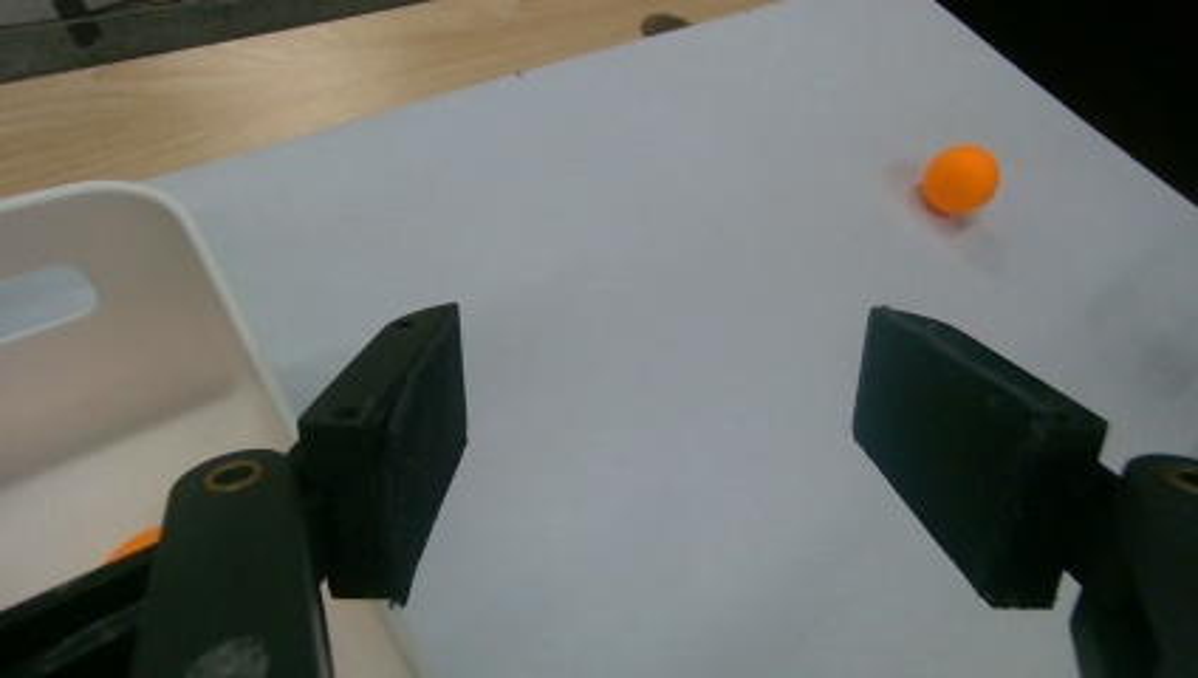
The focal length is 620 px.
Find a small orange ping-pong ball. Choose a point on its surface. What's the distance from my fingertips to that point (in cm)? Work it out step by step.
Where the fingertips would meet: pixel (653, 350), depth: about 11.2 cm
Small orange ping-pong ball: pixel (962, 176), depth: about 35.6 cm
Ahead = object depth - fingertip depth = 35.6 - 11.2 = 24.4 cm
Right of the fingertips: about 20.2 cm
Down from the fingertips: about -9.7 cm
Distance = sqrt(ahead^2 + right^2 + down^2) = sqrt(24.4^2 + 20.2^2 + (-9.7)^2) = 33.1 cm
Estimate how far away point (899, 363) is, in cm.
9.4
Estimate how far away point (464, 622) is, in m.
0.21
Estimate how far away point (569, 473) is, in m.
0.24
